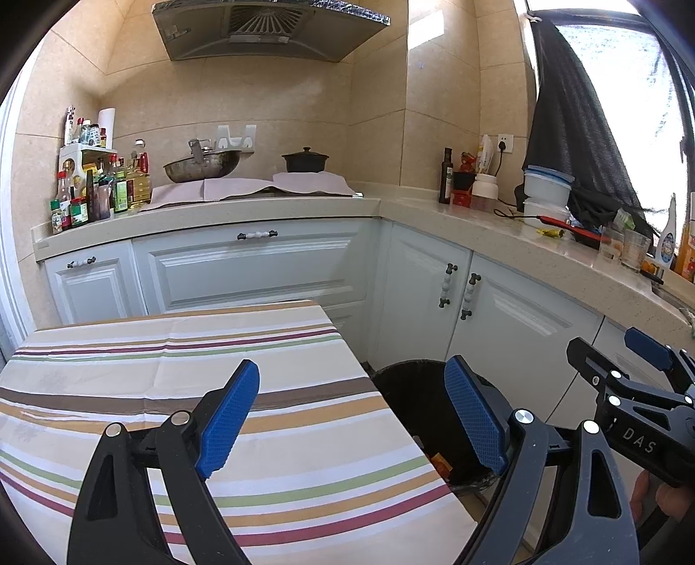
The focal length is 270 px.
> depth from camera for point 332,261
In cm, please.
88.5 centimeters.
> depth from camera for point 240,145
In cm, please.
100.1 centimeters.
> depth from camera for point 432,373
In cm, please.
48.3 centimeters.
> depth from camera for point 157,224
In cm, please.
57.2 centimeters.
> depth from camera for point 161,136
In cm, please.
84.9 centimeters.
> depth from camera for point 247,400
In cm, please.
9.5 centimeters.
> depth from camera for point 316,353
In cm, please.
38.4 centimeters.
